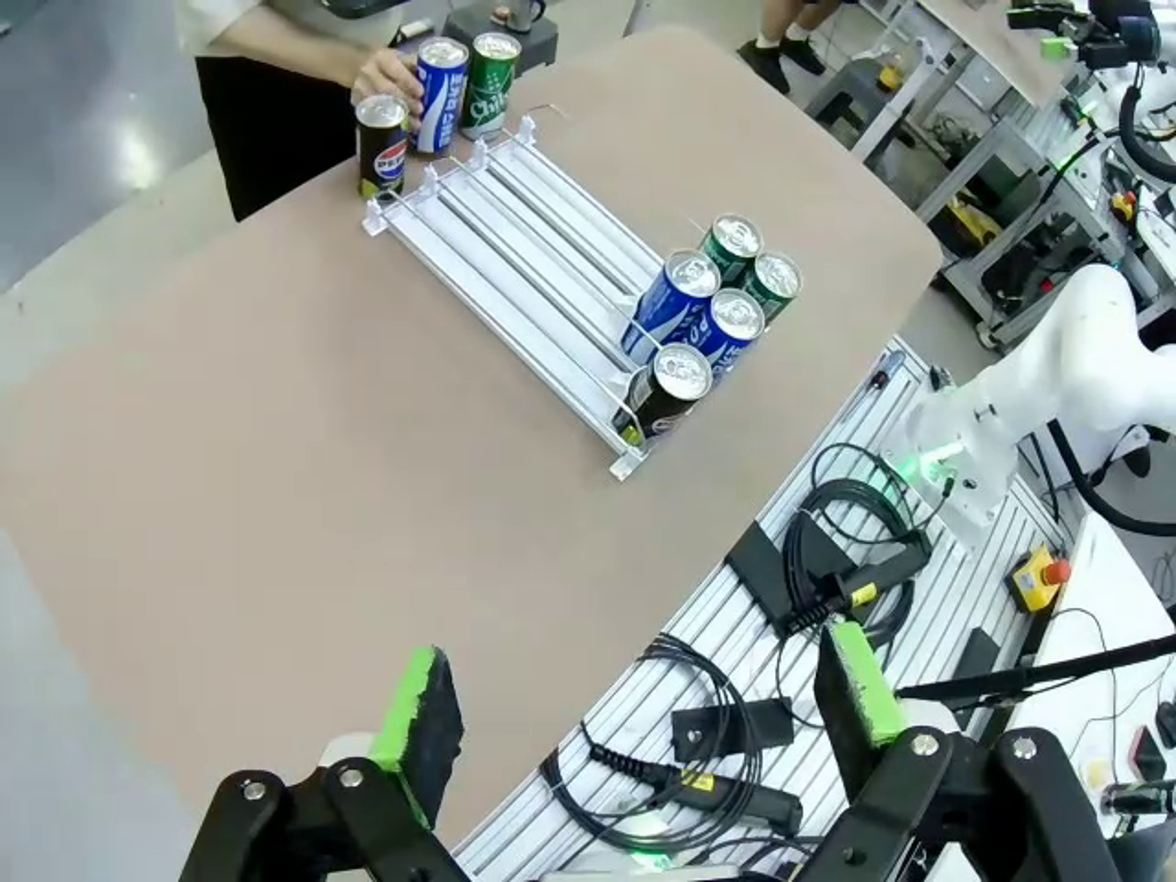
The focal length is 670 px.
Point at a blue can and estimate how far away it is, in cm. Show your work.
Position in the image: (680, 294)
Endpoints: (646, 292), (691, 322)
Size in pixels = √((691 - 646)² + (322 - 292)²) = 54 px
True size ≈ 4.8 cm
Depth = focal length · true size / size in pixels = 670 · 4.8 / 54 = 59.6 cm
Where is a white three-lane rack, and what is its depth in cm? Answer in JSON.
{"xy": [508, 230], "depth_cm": 68.9}
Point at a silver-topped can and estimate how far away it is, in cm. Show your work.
Position in the image: (732, 243)
Endpoints: (709, 230), (751, 263)
Size in pixels = √((751 - 709)² + (263 - 230)²) = 53 px
True size ≈ 4.9 cm
Depth = focal length · true size / size in pixels = 670 · 4.9 / 53 = 61.9 cm
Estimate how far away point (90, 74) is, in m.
1.642
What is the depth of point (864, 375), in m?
0.764
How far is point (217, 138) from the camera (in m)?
0.885
